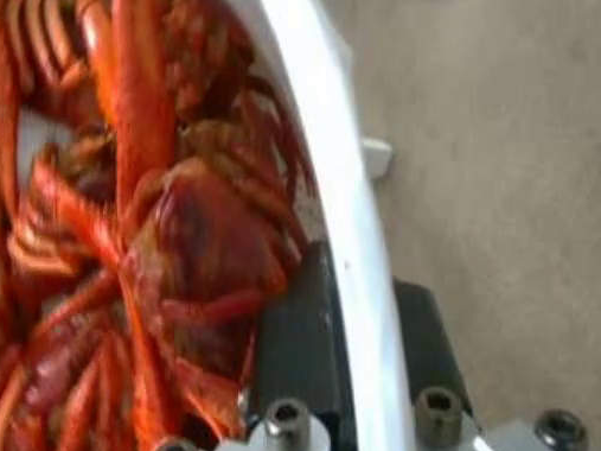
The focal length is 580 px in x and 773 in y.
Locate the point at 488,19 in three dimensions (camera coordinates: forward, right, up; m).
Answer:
(1.034, 0.334, 0.273)

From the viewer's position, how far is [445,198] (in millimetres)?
1073

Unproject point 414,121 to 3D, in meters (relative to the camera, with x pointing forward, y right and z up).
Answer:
(1.125, 0.220, 0.149)

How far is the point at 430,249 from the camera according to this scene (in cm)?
108.9

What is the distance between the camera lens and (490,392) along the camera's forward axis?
3.252 ft

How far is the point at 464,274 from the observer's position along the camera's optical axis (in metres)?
1.04

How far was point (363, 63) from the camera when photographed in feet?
3.94

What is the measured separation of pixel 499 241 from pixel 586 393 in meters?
0.23

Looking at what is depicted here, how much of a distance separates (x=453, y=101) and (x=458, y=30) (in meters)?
0.10

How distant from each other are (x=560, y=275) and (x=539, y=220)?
75 millimetres

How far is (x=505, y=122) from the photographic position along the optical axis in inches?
39.61

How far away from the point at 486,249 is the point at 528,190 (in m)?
0.10

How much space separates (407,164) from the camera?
3.717 feet

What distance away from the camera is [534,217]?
0.97 metres

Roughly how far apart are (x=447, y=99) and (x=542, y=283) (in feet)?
0.99

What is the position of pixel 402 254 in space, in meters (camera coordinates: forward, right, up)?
(1.126, 0.197, -0.043)

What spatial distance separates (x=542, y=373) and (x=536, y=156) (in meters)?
0.27

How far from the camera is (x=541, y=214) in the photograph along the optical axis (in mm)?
958
